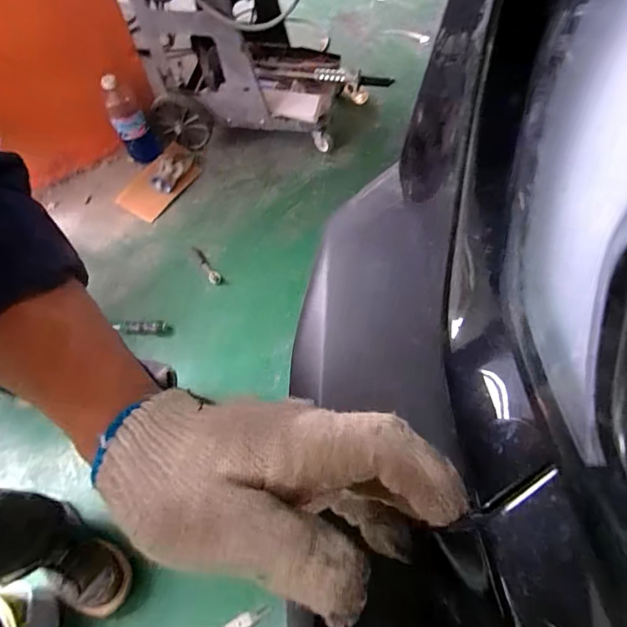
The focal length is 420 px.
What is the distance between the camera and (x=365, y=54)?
69.63 inches

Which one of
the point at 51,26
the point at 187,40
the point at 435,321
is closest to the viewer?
the point at 435,321

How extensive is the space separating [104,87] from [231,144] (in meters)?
0.41

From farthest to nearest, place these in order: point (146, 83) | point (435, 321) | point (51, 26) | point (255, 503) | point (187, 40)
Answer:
point (187, 40) > point (146, 83) > point (51, 26) > point (435, 321) > point (255, 503)

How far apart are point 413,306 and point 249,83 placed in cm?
115.1

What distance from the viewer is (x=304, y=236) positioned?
4.274 feet

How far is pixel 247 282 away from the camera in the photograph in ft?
3.96

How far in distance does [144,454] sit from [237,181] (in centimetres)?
133.2

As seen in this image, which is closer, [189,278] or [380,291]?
[380,291]

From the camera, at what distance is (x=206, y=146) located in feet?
4.72

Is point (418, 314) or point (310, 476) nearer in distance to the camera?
point (310, 476)

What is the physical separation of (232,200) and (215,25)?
48.3cm

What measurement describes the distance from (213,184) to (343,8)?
129.2 centimetres

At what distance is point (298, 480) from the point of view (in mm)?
169

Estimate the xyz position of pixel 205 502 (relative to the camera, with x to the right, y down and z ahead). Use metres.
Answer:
(-0.039, 0.069, 0.158)

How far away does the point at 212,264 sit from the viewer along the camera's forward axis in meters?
1.23

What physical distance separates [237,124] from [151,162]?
31.5 cm

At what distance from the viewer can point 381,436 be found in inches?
6.70

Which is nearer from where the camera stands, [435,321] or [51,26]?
[435,321]

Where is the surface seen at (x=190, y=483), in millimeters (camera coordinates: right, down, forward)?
(-46, 64, 162)

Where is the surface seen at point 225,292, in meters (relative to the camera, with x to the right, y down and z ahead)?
(-0.245, -0.062, 1.193)

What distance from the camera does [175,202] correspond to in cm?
133.1

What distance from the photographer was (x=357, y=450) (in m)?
0.17
